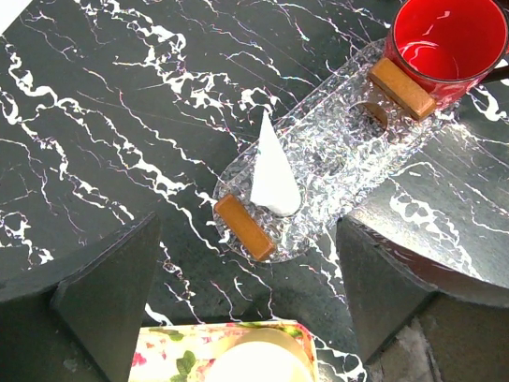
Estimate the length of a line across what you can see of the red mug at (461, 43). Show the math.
Actual size ≈ 8.7 cm
Edges: (421, 85), (498, 6)
Apparent size = √((498 - 421)² + (85 - 6)²) = 110 px
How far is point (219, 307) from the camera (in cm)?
36.3
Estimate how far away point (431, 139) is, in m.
0.362
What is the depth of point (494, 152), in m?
0.351
